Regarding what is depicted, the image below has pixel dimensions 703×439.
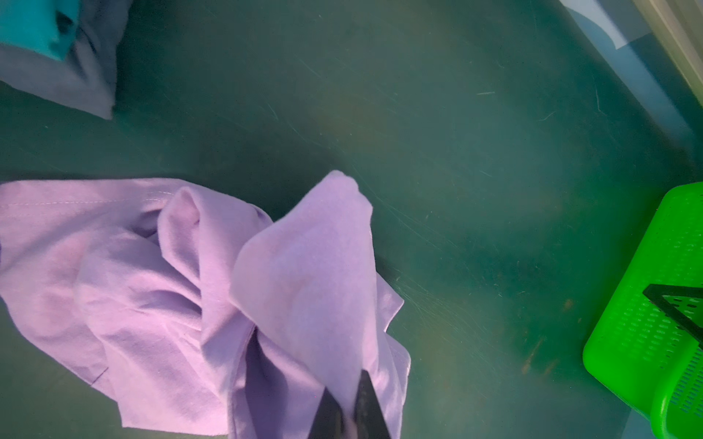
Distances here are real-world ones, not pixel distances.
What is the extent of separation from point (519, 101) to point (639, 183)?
0.892ft

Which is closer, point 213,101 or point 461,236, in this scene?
point 213,101

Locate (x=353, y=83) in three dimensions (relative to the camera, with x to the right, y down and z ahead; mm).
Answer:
(4, -114, 211)

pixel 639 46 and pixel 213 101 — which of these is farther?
pixel 639 46

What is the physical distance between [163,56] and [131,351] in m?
0.18

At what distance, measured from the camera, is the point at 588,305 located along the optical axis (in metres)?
0.37

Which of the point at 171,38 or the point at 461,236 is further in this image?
the point at 461,236

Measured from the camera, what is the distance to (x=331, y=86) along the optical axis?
20.6 cm

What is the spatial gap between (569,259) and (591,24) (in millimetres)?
267

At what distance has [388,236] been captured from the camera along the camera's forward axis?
0.24m

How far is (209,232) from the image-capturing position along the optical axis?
148mm

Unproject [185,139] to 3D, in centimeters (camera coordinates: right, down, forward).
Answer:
(-11.8, -5.8, 17.8)

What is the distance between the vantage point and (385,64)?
0.717 feet

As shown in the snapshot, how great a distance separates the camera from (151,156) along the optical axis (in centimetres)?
17.2

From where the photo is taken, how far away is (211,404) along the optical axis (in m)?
0.17

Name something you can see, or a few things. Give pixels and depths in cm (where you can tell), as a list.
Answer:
- crumpled lavender t-shirt (152, 284): 15.4 cm
- green perforated basket (646, 304)

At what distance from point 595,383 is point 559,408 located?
8.5 centimetres

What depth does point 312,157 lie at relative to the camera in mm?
208
